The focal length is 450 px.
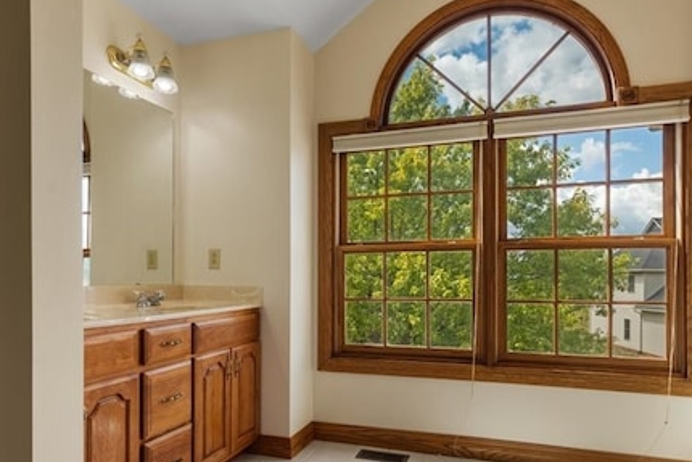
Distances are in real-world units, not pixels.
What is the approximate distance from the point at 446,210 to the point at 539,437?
137cm

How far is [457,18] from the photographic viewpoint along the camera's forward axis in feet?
9.07

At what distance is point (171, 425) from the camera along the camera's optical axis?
1.87 m

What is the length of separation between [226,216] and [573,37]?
219 centimetres

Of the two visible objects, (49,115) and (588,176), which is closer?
(49,115)

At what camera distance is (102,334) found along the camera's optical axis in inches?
62.0

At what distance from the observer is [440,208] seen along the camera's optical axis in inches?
106

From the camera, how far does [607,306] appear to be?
236 centimetres

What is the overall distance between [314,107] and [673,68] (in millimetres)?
1954

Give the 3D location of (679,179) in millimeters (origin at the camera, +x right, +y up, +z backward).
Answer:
(1688, 251, -2280)

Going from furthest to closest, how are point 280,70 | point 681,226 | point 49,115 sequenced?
1. point 280,70
2. point 681,226
3. point 49,115

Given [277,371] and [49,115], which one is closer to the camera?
[49,115]

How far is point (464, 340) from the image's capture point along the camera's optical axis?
2.57 meters

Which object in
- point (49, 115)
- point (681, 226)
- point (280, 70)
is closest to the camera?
point (49, 115)

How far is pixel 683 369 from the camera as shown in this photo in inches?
86.2

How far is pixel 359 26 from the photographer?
2.92 metres

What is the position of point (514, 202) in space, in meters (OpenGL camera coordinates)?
(0.96, 0.15, -2.57)

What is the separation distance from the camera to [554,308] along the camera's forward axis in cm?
245

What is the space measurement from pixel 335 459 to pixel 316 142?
1.92 m

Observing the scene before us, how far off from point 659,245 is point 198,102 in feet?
8.88

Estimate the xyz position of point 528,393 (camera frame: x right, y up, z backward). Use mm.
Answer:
(1003, -895, -2370)

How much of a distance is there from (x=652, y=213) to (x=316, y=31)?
2.15 meters
